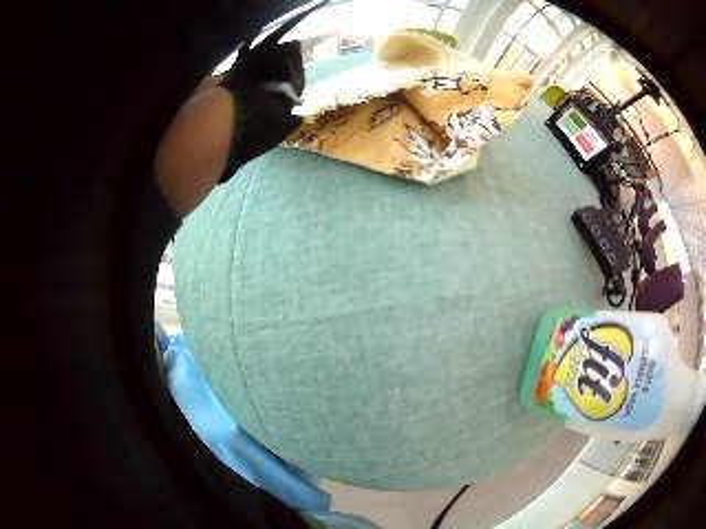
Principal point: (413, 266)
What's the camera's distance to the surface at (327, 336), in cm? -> about 10.8 centimeters
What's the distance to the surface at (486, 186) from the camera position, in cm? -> about 14.9 centimeters
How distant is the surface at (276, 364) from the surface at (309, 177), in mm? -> about 158 millimeters
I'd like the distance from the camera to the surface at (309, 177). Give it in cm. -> about 13.1 centimeters
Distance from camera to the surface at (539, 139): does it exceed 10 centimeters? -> yes
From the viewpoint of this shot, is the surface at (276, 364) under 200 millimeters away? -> yes
